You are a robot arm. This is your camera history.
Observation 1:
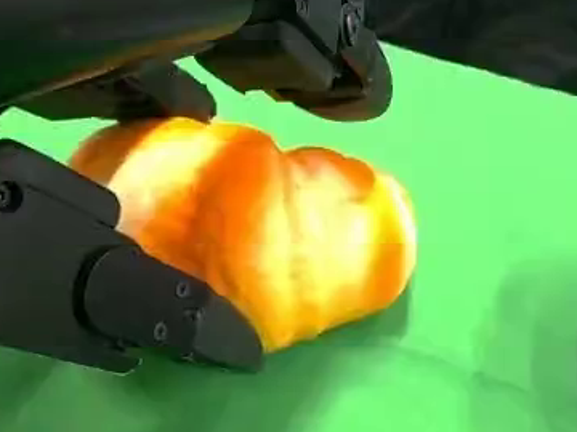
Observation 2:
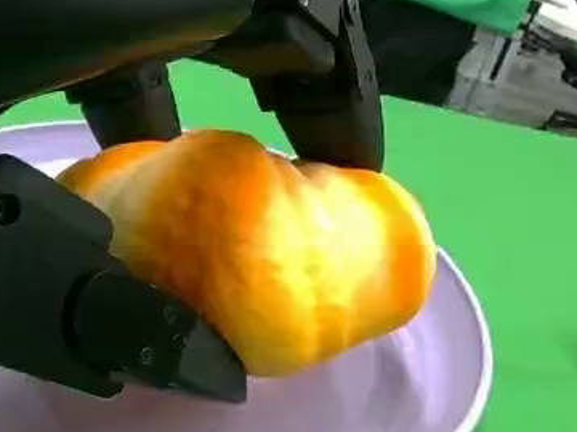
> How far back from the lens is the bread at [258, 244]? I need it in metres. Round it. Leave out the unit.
0.12
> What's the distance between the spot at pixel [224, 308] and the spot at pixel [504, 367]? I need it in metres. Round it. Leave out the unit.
0.15
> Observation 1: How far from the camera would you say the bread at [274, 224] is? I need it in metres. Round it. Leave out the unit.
0.15
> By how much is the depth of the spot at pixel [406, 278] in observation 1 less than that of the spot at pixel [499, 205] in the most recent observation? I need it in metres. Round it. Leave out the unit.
0.19
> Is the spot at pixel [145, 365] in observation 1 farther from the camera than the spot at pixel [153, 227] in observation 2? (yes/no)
yes
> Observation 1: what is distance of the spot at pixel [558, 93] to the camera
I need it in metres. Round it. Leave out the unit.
0.45
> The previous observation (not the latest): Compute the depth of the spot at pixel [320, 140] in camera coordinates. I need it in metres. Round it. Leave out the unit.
0.31
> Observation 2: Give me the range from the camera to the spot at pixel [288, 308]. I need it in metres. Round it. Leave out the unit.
0.12
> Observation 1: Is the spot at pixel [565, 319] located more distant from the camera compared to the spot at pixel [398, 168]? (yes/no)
no
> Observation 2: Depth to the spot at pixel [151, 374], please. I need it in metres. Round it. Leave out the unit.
0.11
